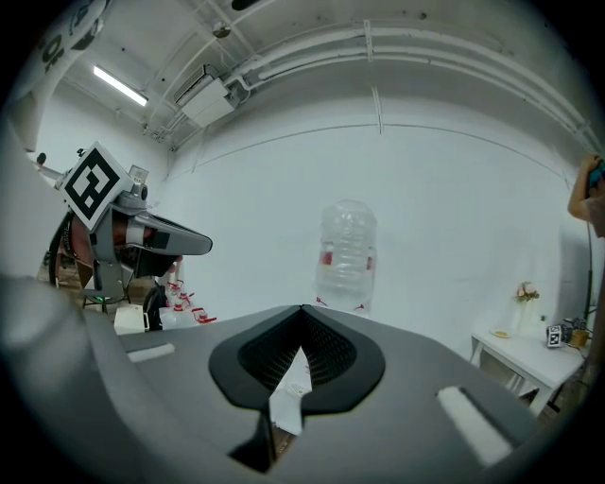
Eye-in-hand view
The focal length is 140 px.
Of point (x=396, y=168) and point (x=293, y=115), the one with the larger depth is point (x=293, y=115).
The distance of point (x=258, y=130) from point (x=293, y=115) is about 0.45 m.
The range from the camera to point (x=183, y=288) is 1.32 m.
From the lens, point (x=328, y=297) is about 0.58 m away.
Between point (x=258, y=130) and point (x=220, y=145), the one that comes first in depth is point (x=258, y=130).
